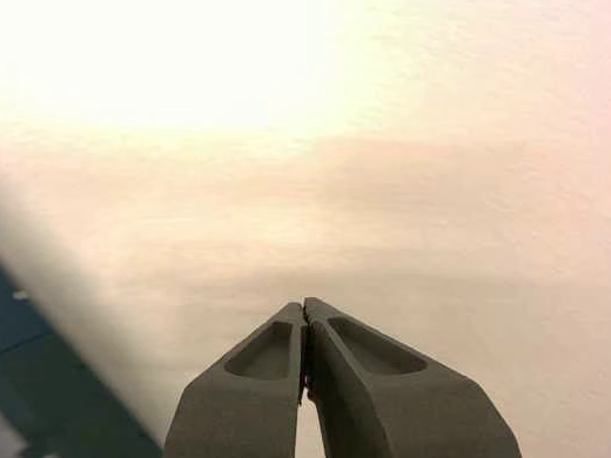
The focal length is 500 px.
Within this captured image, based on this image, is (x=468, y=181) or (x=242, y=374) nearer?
(x=242, y=374)

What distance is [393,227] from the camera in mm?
296

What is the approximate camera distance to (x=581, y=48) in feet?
1.02

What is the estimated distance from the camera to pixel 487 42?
0.31 metres

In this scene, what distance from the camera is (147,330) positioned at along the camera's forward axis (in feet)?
0.92

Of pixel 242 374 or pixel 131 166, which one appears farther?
pixel 131 166

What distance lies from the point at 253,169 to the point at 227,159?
0.02 m

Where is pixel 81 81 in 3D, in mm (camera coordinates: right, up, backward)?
(-129, 85, -279)

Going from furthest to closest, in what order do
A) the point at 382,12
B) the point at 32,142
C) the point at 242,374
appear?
1. the point at 382,12
2. the point at 32,142
3. the point at 242,374

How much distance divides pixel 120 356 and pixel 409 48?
24.6 centimetres

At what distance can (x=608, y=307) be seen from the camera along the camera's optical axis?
308 millimetres

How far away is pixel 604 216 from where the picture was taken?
12.20 inches

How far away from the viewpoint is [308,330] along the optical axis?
0.12 m

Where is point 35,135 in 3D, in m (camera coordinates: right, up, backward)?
(-0.155, 0.054, -0.276)

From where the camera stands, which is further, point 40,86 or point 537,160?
point 537,160

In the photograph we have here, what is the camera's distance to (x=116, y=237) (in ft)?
0.92

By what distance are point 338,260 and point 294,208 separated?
4.0cm

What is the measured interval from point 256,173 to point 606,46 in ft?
0.74

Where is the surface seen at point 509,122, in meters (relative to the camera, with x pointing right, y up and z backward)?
(0.120, 0.063, -0.305)

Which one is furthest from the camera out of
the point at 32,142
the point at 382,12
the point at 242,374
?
the point at 382,12

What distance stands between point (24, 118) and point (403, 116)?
8.66 inches

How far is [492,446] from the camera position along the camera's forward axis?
7.2 cm

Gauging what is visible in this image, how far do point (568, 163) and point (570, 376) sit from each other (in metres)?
0.13
